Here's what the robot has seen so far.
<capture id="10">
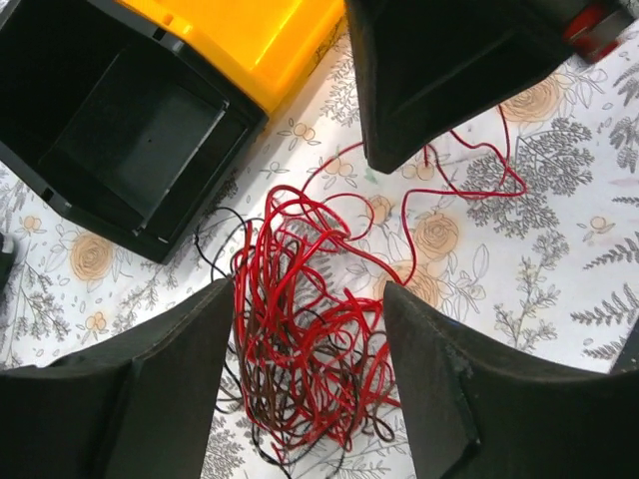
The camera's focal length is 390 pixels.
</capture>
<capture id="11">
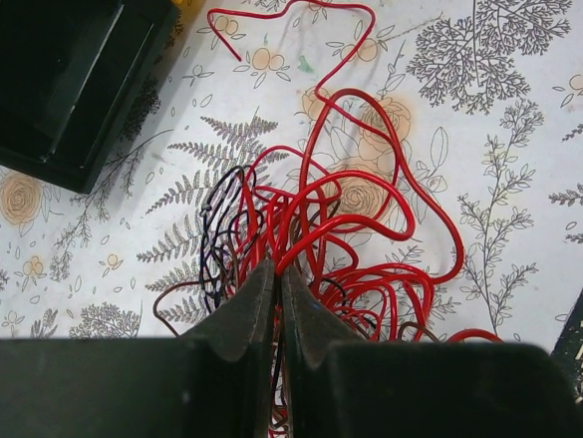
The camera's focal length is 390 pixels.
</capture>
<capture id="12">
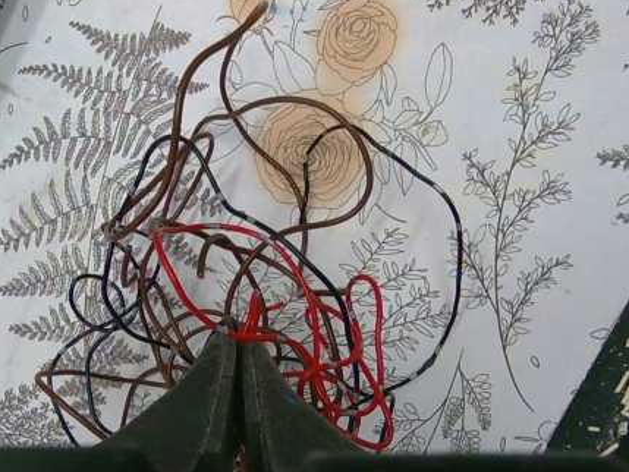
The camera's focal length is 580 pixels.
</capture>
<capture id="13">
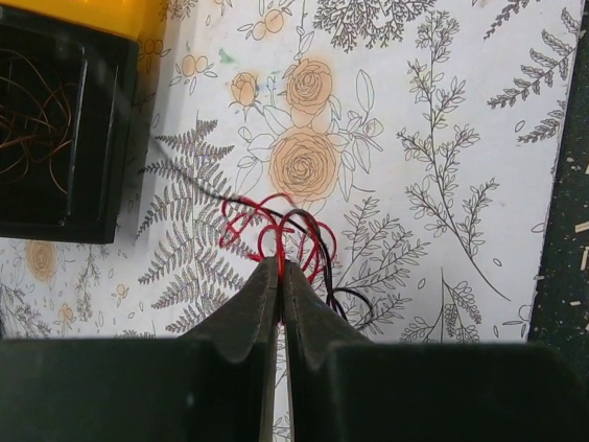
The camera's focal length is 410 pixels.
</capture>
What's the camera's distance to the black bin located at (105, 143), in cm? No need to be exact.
23 cm
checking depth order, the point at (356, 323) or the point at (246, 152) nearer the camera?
the point at (356, 323)
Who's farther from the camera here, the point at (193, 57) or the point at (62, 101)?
the point at (62, 101)
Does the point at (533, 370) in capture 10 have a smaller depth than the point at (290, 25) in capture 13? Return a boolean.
true
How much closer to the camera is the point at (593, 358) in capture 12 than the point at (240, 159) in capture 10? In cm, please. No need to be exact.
6 cm
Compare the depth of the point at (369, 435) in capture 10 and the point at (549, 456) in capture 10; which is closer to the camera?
the point at (549, 456) in capture 10
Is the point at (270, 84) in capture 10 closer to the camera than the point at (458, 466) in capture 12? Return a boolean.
false
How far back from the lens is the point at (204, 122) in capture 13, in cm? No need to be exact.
24 cm
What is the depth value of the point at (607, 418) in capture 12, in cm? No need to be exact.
21 cm
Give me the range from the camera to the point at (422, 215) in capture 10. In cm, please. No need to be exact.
25 cm
